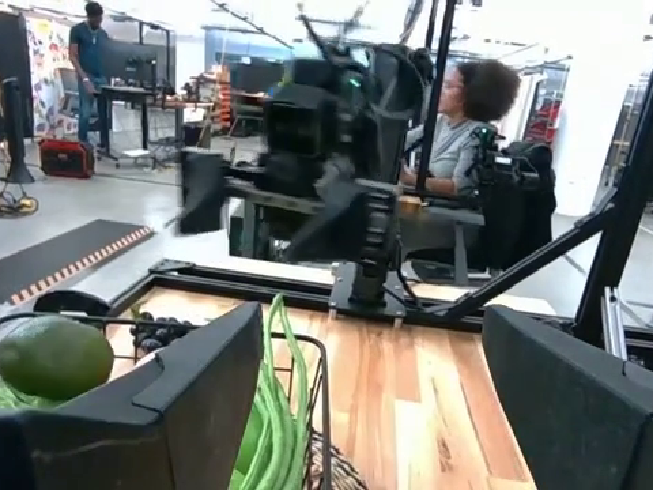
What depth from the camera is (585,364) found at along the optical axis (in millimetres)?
71

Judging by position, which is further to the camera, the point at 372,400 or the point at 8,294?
the point at 8,294

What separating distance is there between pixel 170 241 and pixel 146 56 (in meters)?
2.826

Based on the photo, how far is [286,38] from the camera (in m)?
5.052

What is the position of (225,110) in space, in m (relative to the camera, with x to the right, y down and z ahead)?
(-1.195, -1.586, 5.270)

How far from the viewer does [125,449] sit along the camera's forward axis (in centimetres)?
5.1

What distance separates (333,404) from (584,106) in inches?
184.30

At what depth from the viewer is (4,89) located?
406.2 cm

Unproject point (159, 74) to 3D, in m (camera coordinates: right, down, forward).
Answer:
(-1.947, -1.999, 5.223)

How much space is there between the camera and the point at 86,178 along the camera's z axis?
504.8cm

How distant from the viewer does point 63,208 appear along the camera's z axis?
13.005 ft

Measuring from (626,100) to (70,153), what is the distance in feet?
18.662

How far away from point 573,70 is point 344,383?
15.612 feet

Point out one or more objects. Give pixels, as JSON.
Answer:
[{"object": "green avocado", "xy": [53, 357]}]

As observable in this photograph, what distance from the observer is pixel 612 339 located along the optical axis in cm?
65.0

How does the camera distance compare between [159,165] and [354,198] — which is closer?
[354,198]

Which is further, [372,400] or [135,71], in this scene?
[135,71]

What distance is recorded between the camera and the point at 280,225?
377mm
